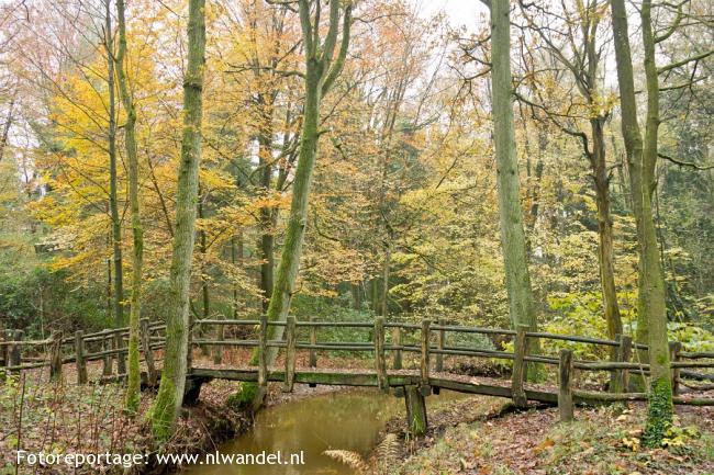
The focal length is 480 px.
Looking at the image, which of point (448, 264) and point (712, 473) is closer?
point (712, 473)

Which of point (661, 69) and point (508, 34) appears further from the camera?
point (508, 34)

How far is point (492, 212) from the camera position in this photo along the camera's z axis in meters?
18.2

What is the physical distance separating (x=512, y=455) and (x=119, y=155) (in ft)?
41.5

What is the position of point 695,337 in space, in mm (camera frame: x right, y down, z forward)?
(6249, 1843, 8891)

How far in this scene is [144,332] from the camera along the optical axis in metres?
9.52

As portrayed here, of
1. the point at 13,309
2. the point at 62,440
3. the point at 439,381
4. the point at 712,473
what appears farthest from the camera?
the point at 13,309

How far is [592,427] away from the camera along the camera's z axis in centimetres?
582

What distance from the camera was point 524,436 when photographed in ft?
21.8

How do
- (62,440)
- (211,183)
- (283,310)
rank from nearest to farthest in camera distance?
(62,440)
(283,310)
(211,183)

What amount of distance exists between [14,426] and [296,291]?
982 cm

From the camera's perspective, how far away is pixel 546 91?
11531 millimetres

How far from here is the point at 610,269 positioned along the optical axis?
966 cm

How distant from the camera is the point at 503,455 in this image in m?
5.89

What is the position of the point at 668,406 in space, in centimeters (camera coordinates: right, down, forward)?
(320, 174, 496)

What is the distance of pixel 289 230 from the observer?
10867mm

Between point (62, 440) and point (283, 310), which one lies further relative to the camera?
point (283, 310)

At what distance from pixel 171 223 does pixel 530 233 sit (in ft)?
41.3

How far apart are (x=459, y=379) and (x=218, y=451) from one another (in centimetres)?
459

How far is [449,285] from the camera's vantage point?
17.2 meters

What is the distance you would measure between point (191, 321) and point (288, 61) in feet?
30.5

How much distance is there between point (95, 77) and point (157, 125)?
94.3 inches

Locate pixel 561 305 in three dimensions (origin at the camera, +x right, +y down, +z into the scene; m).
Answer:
(4.37, 1.45, 10.29)
